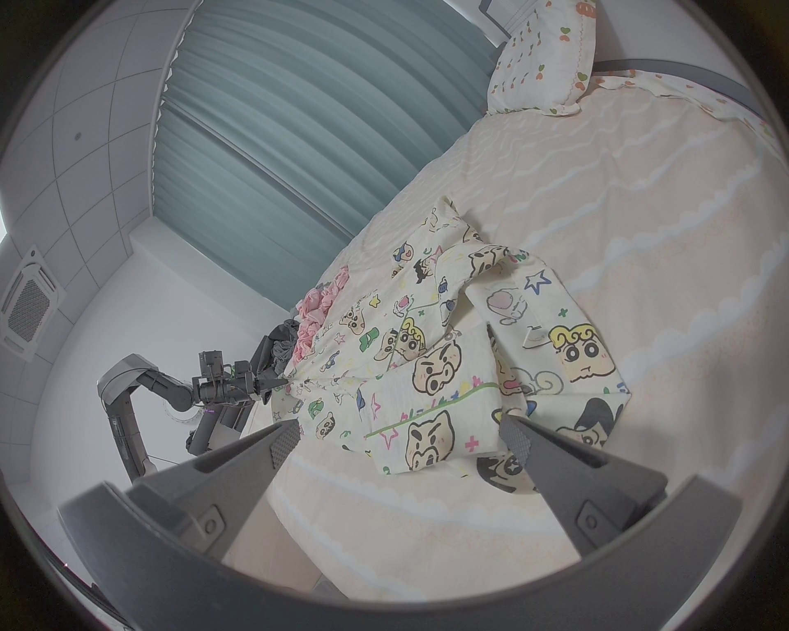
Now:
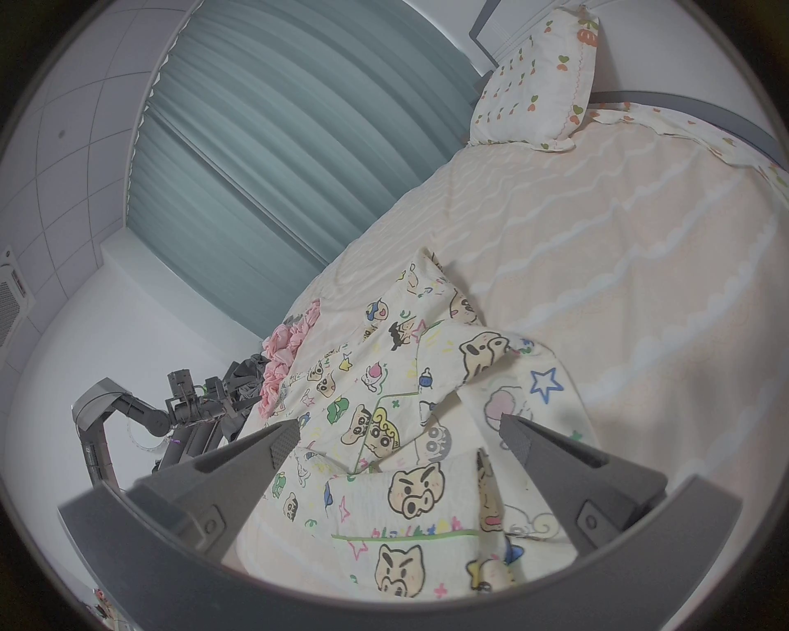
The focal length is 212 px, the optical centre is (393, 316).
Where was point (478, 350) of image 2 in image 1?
[483, 254]
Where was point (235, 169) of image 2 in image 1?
[258, 150]
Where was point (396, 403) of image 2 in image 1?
[421, 312]
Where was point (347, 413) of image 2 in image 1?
[377, 339]
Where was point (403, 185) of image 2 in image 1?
[425, 157]
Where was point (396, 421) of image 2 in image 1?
[422, 326]
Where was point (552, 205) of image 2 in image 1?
[552, 158]
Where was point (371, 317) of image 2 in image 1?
[398, 258]
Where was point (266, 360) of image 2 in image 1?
[299, 322]
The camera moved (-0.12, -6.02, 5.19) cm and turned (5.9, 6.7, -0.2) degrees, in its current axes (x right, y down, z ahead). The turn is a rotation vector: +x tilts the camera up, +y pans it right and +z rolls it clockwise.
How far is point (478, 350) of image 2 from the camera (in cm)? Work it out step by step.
Match in image 1: (483, 254)
Lens distortion: small
Without the rotation = (483, 254) rotated by (-5.9, -6.7, 0.2) degrees = (453, 279)
Parallax in y = 279 - 350 = -71 px
Pixels from centre = 279 - 316 = -37 px
Depth = (focal length × move down - pixels from centre × move ahead) / parallax = (212 × (-6.02) - (-37) × 5.19) / (-71) = (-1276.24 - (-192.03)) / (-71) = -1084.21 / (-71) = 15.3 cm
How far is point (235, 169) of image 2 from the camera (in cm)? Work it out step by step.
Match in image 1: (258, 150)
Lens distortion: too large to triangulate
Depth by eye ≈ 113.7 cm
